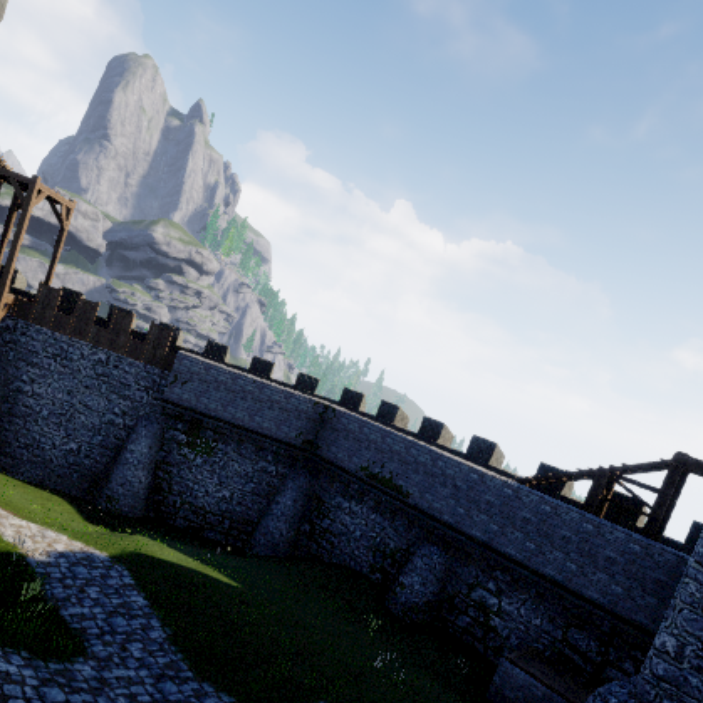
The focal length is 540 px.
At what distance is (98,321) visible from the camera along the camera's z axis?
30.6 meters

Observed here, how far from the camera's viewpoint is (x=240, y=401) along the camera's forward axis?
89.0ft

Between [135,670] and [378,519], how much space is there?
14197mm

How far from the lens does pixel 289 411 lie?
89.5 feet

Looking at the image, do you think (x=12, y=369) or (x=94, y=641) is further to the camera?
(x=12, y=369)

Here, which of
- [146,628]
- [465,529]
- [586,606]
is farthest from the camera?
[465,529]

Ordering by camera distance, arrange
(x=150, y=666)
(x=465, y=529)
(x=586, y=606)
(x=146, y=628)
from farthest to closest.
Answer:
1. (x=465, y=529)
2. (x=586, y=606)
3. (x=146, y=628)
4. (x=150, y=666)

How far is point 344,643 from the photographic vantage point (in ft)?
55.5

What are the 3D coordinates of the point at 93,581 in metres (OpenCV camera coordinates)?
(-7.71, 6.86, 14.77)

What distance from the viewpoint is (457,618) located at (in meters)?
20.8

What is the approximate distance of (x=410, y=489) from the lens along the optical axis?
23166mm

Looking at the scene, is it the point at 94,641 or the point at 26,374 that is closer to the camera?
the point at 94,641

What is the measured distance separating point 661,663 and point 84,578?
16148 millimetres

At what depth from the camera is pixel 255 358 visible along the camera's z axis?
103 ft

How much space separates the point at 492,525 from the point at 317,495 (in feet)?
31.4

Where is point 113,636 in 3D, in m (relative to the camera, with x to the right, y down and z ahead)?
(-6.12, 7.32, 12.59)

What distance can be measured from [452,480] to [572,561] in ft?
17.6

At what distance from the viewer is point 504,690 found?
16.9 m

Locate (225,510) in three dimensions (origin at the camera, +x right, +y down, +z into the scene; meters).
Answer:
(-6.76, 8.59, 27.41)

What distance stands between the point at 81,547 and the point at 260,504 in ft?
38.6

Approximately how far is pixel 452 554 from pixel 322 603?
5.77 metres

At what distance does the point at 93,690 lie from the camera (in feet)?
33.3

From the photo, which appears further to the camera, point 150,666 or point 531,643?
point 531,643
